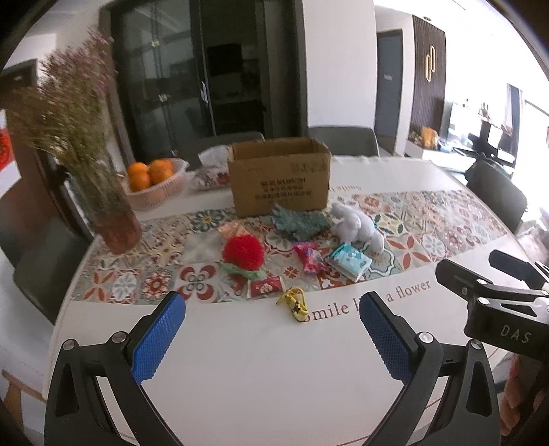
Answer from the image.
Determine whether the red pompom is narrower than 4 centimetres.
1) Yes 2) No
2

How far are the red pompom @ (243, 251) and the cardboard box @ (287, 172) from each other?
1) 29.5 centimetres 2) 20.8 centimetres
2

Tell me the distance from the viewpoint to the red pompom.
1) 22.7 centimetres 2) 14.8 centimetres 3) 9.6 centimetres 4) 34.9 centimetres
4

